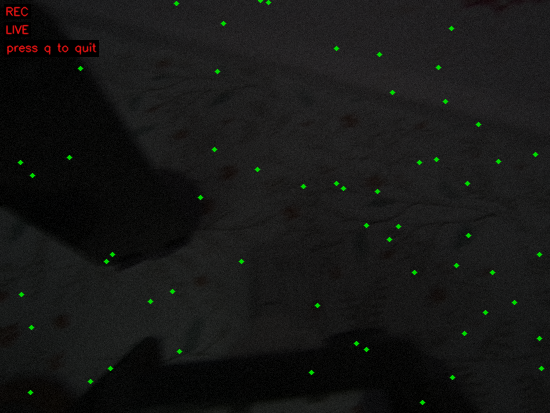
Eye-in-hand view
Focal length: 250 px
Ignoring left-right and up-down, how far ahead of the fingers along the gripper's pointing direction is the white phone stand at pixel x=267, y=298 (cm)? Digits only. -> 4.5
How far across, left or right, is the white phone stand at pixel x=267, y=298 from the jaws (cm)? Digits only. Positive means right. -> -0.1
